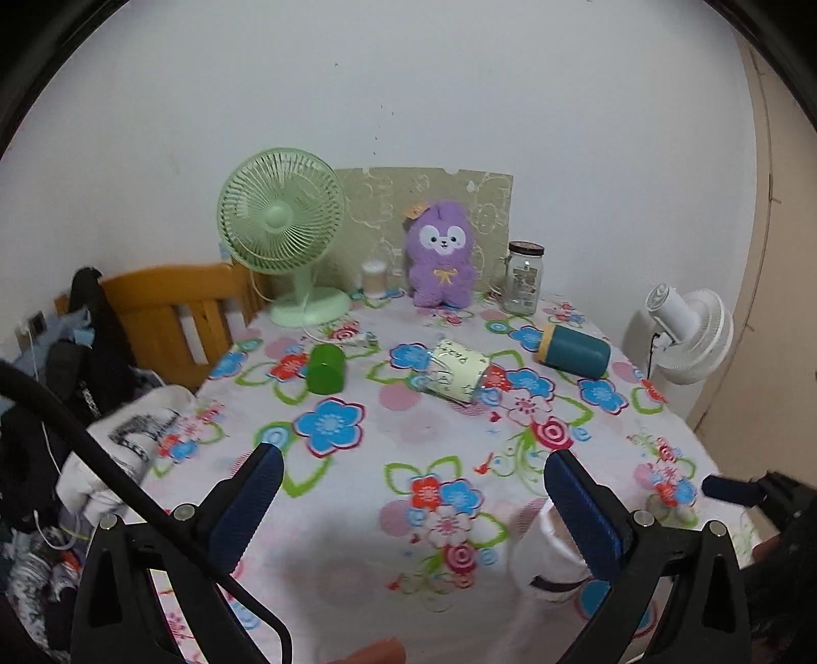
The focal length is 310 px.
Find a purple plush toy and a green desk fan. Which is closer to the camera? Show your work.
Purple plush toy: pixel (440, 236), depth ≈ 59.1 cm
Green desk fan: pixel (282, 201), depth ≈ 40.8 cm
Comparison: 40.8 < 59.1
Closer to the camera: green desk fan
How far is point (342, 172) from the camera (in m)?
0.58
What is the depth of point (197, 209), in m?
0.57
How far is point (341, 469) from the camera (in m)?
0.30
